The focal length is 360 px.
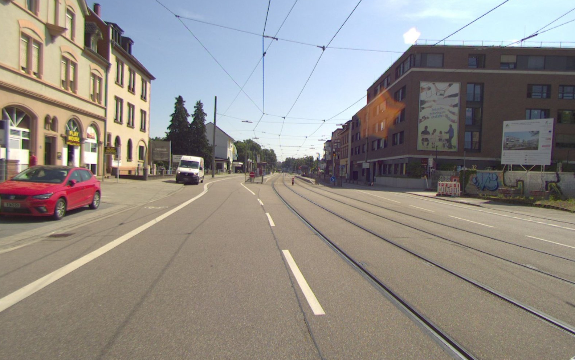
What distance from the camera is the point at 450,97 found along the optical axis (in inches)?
1759

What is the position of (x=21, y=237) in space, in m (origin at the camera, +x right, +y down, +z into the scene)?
(-5.49, 1.15, 7.52)

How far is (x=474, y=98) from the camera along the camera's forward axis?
44.6 meters

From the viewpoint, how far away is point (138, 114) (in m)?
38.7

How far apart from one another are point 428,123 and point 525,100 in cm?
1191

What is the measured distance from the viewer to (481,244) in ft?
25.9

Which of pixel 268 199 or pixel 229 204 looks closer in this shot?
pixel 229 204

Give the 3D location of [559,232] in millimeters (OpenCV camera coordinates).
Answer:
(8051, 1504, 10552)

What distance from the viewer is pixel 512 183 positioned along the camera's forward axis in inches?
1035

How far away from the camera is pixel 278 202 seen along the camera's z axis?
54.2ft

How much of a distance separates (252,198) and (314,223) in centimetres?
835

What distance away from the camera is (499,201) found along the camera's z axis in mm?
22939

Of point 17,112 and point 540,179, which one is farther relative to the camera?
point 540,179

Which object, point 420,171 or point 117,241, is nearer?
point 117,241

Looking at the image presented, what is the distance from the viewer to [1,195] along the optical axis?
25.2 ft

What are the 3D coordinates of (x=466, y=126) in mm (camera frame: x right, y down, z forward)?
(22256, -6452, 44438)

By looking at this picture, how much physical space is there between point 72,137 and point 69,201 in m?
17.3

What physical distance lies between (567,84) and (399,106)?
19.8 meters

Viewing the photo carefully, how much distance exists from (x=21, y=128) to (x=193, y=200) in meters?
11.7

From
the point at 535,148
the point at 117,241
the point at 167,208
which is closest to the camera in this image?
the point at 117,241

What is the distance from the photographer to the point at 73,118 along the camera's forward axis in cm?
2569

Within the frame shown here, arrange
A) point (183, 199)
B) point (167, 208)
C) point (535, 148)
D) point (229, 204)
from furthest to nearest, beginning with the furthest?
1. point (535, 148)
2. point (183, 199)
3. point (229, 204)
4. point (167, 208)

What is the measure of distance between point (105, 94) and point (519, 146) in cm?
3224
